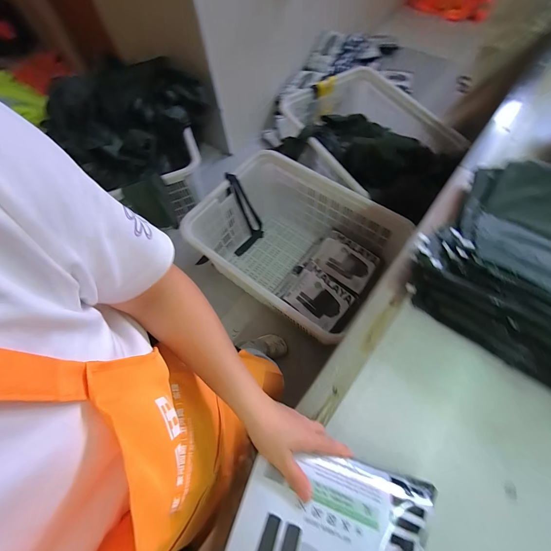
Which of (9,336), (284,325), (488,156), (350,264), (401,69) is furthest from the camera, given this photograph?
(401,69)

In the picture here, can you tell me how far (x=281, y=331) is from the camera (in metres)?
1.272

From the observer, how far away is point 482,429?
41.4 centimetres

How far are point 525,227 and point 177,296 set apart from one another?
0.622 m

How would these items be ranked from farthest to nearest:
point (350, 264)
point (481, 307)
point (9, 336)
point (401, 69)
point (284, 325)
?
point (401, 69)
point (350, 264)
point (284, 325)
point (481, 307)
point (9, 336)

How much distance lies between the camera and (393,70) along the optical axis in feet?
6.810

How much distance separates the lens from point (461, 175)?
607mm

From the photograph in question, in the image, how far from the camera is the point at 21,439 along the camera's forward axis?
13.6cm

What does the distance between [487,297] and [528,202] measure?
26.1cm

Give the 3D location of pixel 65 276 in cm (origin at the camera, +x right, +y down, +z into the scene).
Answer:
(-11.9, 0.0, 15.7)

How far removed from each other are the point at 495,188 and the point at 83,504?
757mm

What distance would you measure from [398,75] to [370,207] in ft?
5.446

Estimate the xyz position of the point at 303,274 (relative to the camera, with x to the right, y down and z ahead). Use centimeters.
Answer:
(12.0, -0.5, 121.0)

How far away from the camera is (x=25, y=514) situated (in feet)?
0.472

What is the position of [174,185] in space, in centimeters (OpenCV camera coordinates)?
(-48.1, -43.2, 132.3)

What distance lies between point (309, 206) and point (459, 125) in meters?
0.817

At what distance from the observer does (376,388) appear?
1.490ft

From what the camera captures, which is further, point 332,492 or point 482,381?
point 482,381

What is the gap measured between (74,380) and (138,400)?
0.205 feet

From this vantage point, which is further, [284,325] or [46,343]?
[284,325]

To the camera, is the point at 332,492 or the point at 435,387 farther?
the point at 435,387

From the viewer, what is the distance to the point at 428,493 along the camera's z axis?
0.342 metres

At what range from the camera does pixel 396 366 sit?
0.467 m
